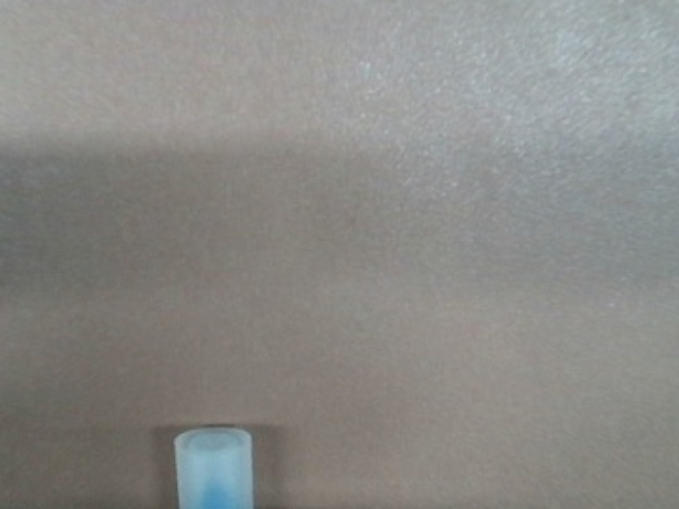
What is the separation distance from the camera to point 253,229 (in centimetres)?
14.6

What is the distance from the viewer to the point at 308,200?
146mm

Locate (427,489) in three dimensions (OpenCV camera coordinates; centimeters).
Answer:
(1.9, 5.1, 15.7)

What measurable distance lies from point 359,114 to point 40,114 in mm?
62

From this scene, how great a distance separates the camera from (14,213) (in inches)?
5.59

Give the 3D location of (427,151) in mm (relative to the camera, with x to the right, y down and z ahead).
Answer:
(17, -20, 146)

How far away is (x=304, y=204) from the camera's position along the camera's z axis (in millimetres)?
146

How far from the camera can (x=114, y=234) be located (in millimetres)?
144

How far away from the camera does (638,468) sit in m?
0.159

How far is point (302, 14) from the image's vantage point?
141 mm

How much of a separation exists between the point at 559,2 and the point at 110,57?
86mm

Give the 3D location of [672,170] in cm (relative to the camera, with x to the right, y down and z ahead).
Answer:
(6.5, -1.6, 15.0)

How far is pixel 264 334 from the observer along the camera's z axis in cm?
14.9

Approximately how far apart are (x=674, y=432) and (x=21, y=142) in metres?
0.147

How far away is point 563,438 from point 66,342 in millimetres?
106

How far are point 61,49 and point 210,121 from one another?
0.032 m

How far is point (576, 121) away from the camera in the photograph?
14.8 centimetres
